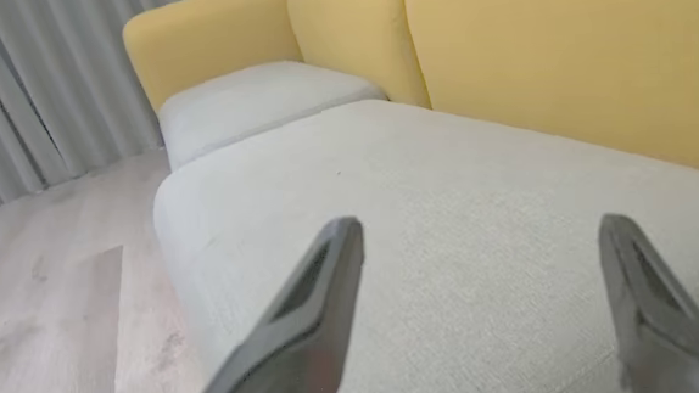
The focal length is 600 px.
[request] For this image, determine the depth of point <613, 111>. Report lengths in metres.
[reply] 0.797 m
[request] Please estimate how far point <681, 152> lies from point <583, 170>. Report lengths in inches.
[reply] 5.8 in
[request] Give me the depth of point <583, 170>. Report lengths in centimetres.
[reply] 66.8 cm
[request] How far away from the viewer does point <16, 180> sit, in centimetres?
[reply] 325.2 cm
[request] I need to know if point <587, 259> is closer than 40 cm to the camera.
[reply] no
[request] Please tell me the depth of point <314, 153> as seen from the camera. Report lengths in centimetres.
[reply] 104.7 cm
